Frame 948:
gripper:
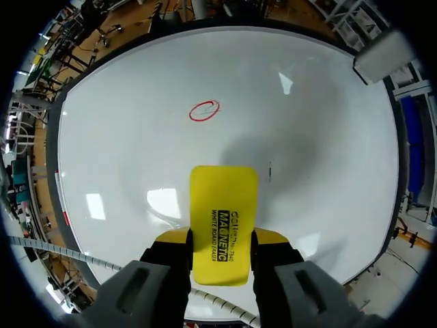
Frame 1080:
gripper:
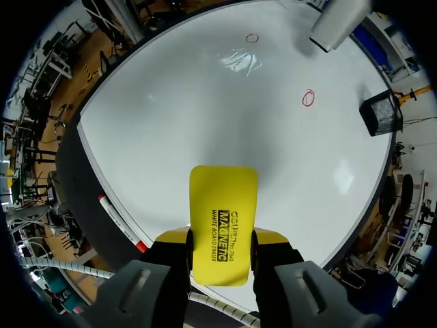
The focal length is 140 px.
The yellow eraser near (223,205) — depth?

From the lens, the yellow eraser near (223,205) is about 9.2cm away.

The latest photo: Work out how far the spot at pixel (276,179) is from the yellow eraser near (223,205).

The distance separating the spot at pixel (276,179) and the yellow eraser near (223,205) is roughly 11.9cm.

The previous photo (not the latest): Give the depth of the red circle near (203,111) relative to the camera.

The distance from the camera to the red circle near (203,111) is 16.2cm.

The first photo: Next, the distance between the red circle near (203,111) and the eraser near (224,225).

The segment joining the red circle near (203,111) and the eraser near (224,225) has a length of 13.1cm.

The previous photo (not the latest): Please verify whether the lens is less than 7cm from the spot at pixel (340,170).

No

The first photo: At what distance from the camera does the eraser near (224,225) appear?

From the look of it, the eraser near (224,225) is 9.0cm from the camera.

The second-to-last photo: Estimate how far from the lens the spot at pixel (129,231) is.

From where the picture was taken, the spot at pixel (129,231) is about 17.5cm away.

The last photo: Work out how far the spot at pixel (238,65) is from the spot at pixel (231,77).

The distance from the spot at pixel (238,65) to the spot at pixel (231,77) is 2.9cm.

